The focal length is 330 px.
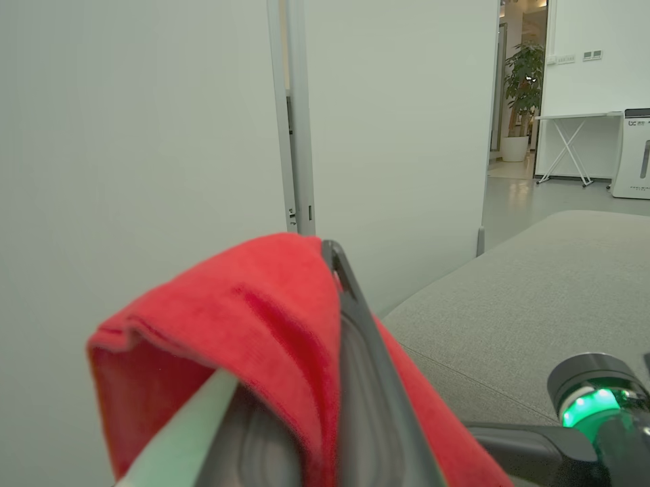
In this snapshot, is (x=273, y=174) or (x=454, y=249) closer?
(x=273, y=174)

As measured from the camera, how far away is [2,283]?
15.58 inches

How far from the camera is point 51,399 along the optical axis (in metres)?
0.461

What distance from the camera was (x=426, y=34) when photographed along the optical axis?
878mm

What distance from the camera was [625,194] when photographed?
8.084 ft

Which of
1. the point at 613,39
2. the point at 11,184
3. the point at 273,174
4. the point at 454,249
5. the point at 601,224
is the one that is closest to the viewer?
the point at 11,184

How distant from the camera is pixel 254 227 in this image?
651 millimetres

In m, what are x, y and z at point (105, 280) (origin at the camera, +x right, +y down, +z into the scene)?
(-0.330, 0.056, 0.483)

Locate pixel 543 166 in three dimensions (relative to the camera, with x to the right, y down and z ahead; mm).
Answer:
(2108, -751, 3240)

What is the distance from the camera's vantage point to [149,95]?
0.474 m

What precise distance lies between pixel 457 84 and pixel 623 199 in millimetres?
2330

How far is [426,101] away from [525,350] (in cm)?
73.2

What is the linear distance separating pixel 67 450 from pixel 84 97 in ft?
1.745

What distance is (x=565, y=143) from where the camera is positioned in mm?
3023

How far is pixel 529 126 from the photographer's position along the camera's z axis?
159.50 inches

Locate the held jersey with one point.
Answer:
(227,318)

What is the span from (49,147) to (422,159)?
0.875 m

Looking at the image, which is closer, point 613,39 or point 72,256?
point 72,256
